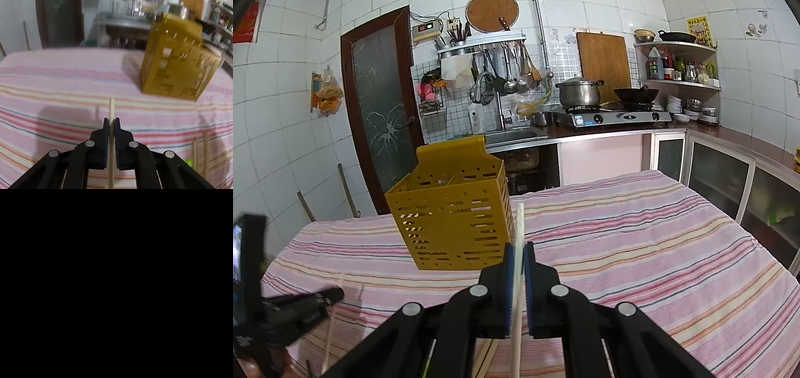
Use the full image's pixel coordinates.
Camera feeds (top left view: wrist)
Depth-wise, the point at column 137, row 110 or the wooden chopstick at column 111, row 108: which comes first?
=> wooden chopstick at column 111, row 108
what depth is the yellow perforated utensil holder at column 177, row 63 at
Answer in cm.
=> 18.4
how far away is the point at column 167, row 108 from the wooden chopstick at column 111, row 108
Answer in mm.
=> 134
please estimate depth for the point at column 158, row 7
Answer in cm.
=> 106.8
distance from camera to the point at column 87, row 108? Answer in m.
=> 0.197
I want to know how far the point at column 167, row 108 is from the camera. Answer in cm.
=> 21.6
